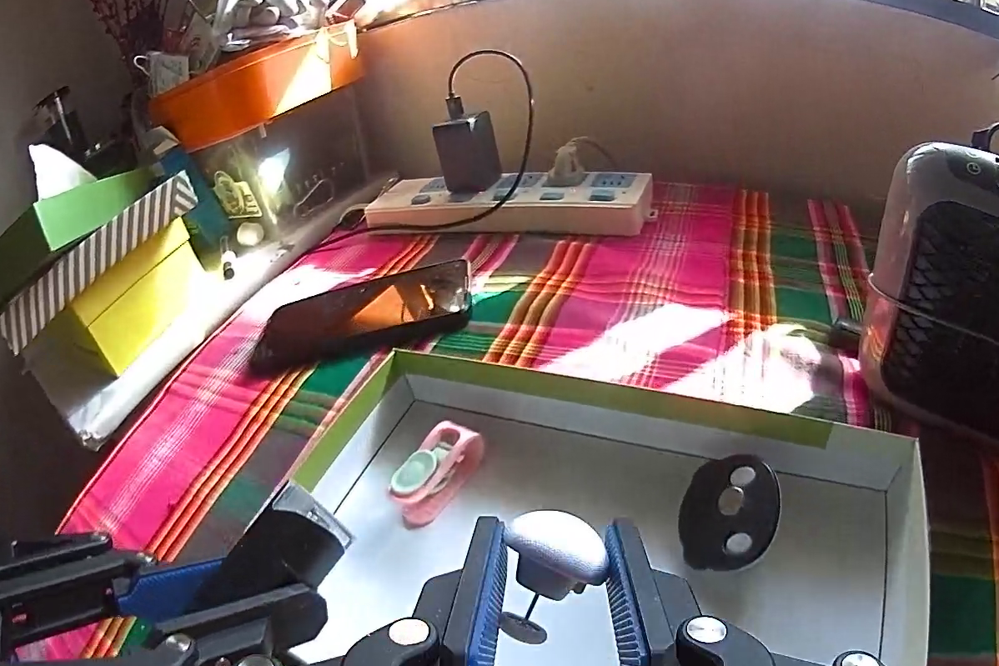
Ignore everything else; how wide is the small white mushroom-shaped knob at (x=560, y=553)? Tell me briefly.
Just about 1.9 centimetres.
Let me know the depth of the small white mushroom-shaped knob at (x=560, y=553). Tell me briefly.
Around 10.6 centimetres.
